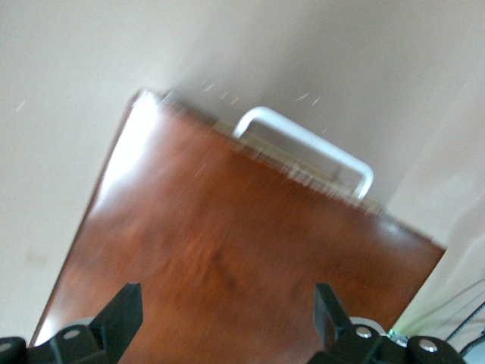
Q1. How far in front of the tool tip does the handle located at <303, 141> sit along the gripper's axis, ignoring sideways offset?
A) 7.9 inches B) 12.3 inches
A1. B) 12.3 inches

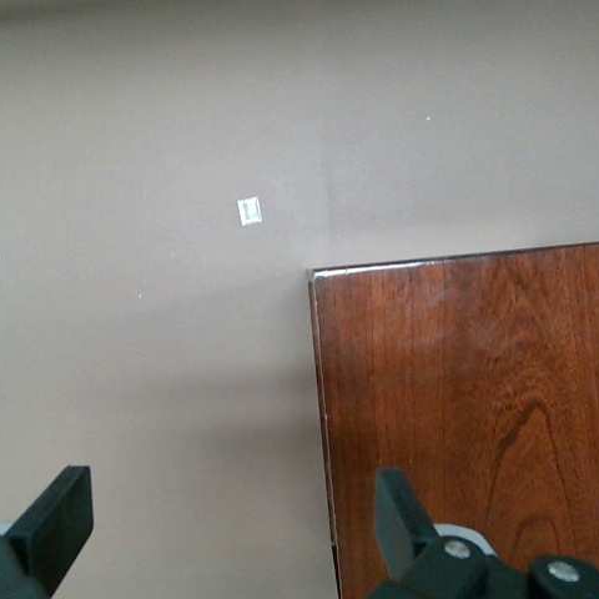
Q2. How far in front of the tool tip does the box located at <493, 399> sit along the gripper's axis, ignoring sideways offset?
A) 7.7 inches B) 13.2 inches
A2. A) 7.7 inches

